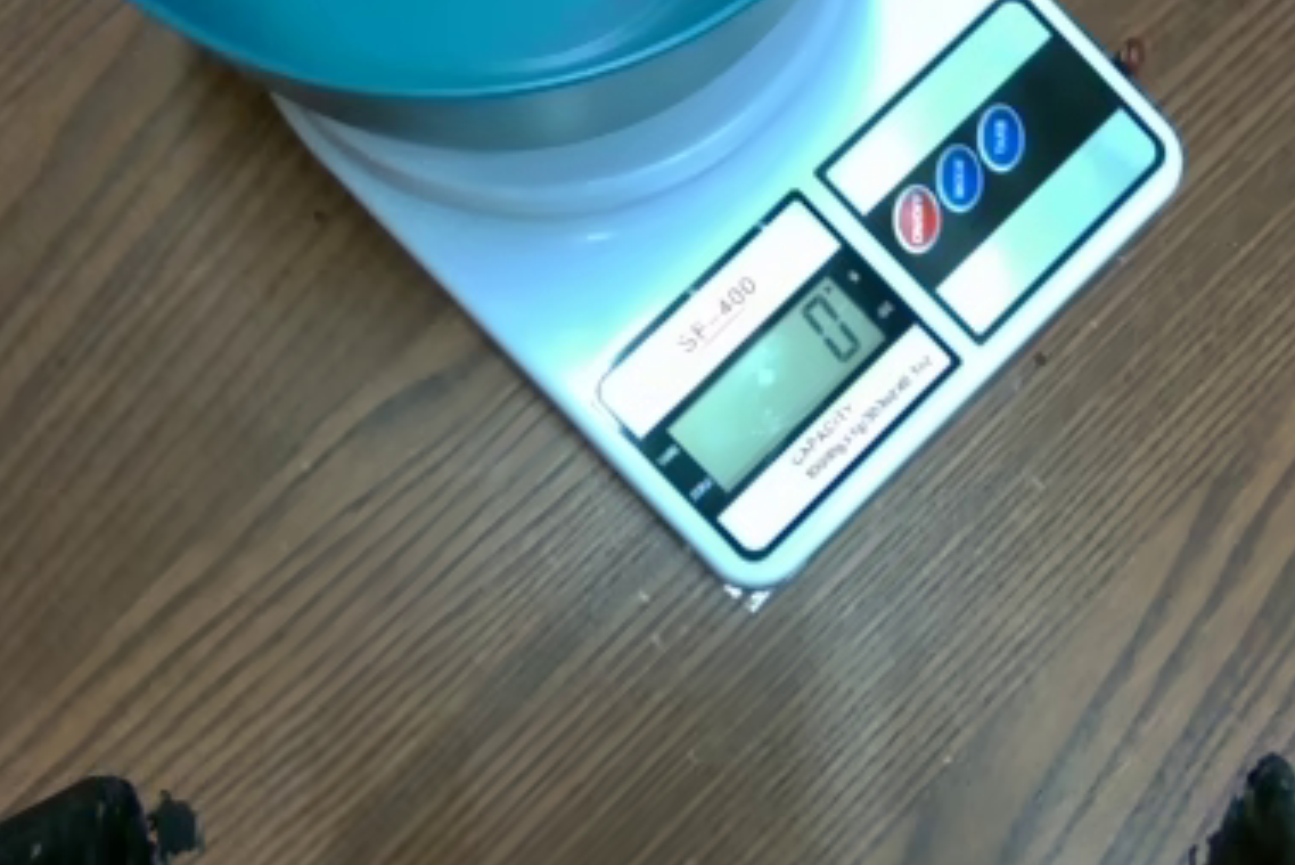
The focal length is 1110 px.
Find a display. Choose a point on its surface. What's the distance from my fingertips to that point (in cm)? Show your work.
Where the fingertips would meet: pixel (690, 843), depth ≈ 9.5 cm
Display: pixel (753, 408), depth ≈ 25.2 cm
Ahead = object depth - fingertip depth = 25.2 - 9.5 = 15.7 cm
Right of the fingertips ≈ 1.3 cm
Down from the fingertips ≈ -4.3 cm
Straight-line distance = √(ahead² + right² + down²) = √(15.7² + 1.3² + (-4.3)²) = 16.3 cm
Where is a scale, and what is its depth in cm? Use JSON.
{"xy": [760, 271], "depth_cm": 25.5}
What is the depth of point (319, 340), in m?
0.273
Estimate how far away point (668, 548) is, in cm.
26.5
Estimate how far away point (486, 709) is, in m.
0.259
